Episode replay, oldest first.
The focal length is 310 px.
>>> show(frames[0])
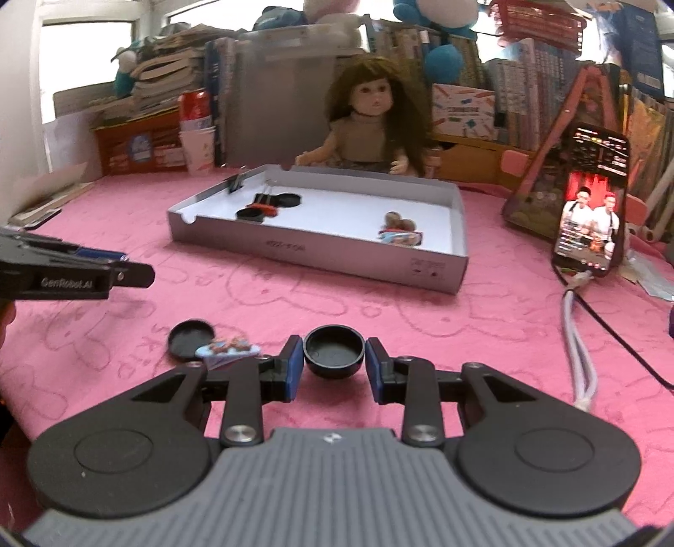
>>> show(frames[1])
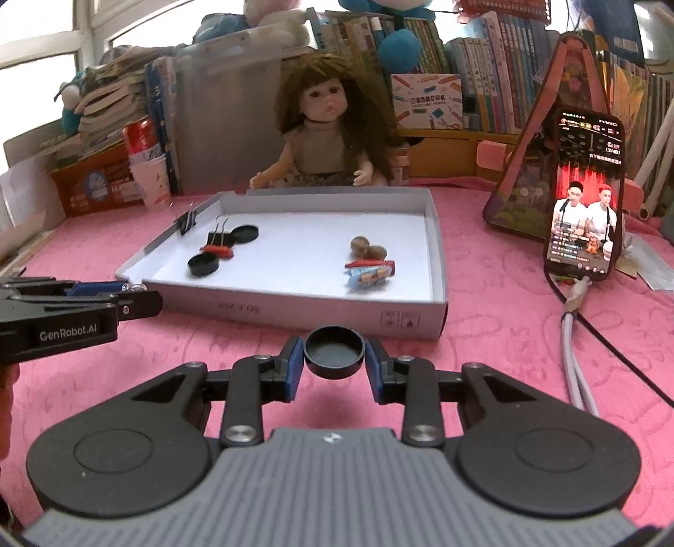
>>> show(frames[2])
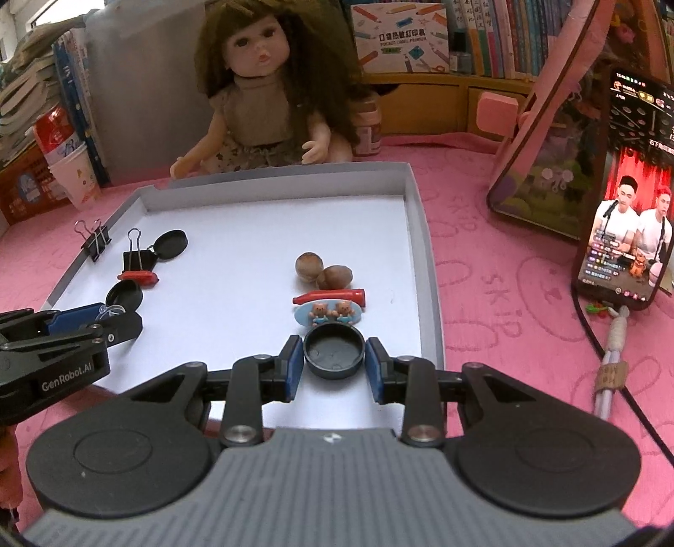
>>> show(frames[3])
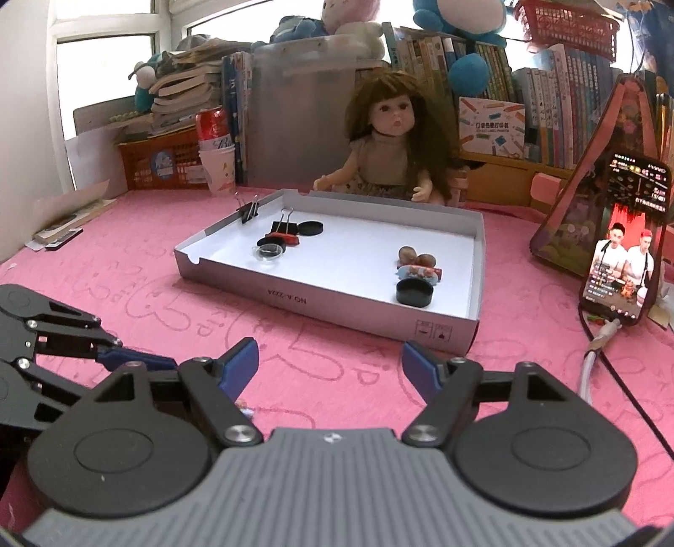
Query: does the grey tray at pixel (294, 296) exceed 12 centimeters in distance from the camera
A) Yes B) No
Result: A)
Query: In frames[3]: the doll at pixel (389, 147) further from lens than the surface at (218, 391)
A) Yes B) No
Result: A)
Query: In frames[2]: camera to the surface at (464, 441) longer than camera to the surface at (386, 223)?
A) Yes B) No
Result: B)
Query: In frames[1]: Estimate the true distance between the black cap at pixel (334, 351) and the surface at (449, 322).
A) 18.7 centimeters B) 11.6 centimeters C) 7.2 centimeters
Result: B)
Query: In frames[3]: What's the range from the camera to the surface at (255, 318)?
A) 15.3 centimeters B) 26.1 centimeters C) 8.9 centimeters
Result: B)
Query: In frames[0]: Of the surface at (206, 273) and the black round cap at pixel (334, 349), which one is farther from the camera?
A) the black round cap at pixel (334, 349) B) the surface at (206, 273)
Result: B)
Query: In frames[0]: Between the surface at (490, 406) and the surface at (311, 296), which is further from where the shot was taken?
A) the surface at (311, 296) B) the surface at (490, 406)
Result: A)
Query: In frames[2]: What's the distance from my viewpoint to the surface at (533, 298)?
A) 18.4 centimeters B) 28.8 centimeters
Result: A)
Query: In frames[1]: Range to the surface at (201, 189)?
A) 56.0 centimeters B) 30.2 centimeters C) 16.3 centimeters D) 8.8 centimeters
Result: A)
